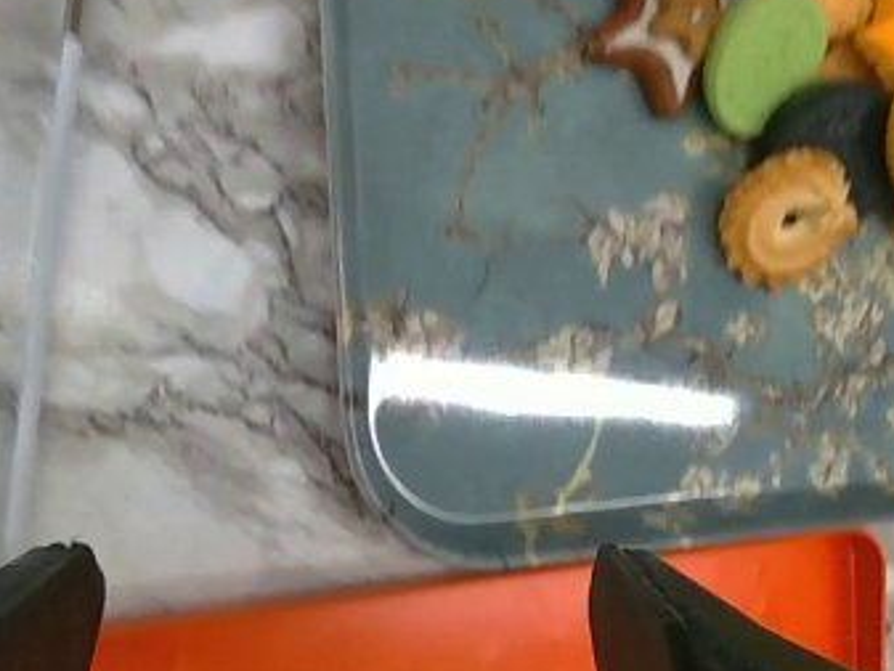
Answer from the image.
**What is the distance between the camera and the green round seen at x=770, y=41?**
306mm

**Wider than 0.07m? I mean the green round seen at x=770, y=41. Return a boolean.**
false

